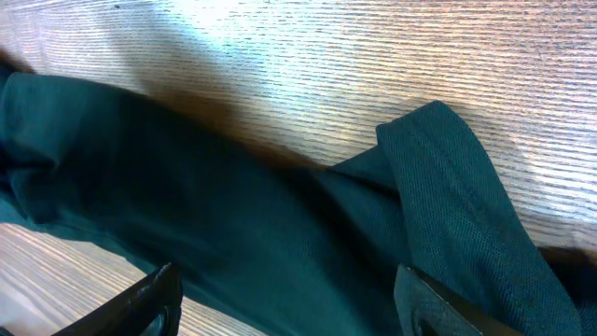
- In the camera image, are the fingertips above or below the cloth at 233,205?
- Below.
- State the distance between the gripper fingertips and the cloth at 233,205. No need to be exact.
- 85mm.
